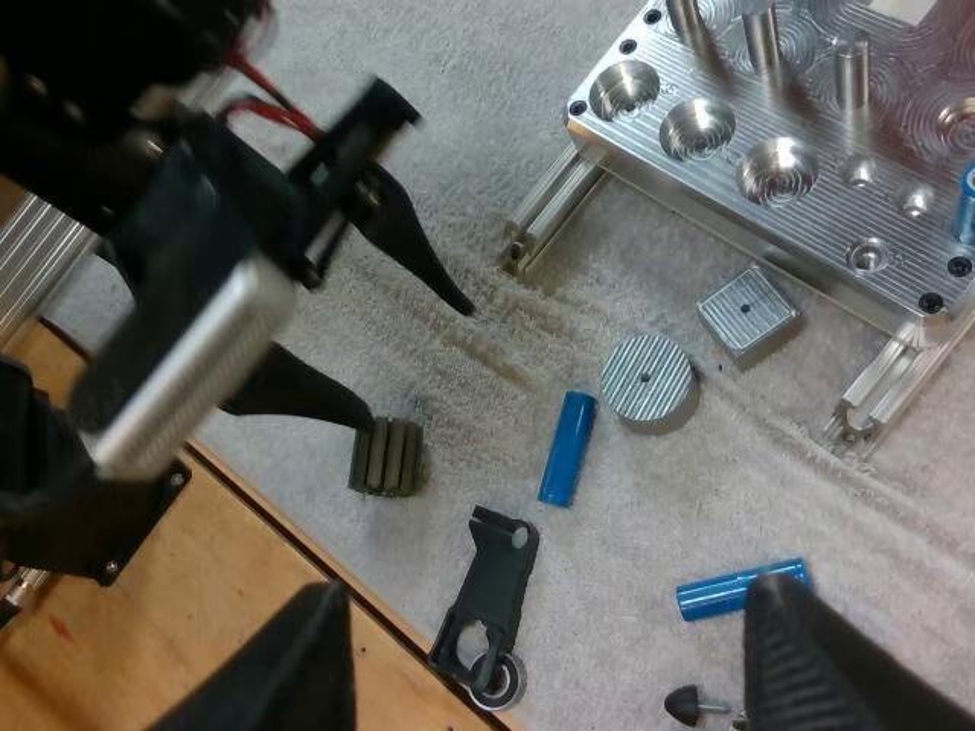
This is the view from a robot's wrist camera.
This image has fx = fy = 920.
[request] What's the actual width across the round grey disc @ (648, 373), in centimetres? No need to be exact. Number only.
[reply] 5
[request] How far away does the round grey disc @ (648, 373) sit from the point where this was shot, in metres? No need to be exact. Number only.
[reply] 0.50
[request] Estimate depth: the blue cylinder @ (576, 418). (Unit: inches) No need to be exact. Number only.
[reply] 21
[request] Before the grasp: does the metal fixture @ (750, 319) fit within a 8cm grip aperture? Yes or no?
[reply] Yes.
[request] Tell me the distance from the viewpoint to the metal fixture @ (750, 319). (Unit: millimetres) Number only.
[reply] 494
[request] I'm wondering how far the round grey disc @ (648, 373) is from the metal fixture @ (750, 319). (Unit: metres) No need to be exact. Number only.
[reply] 0.06
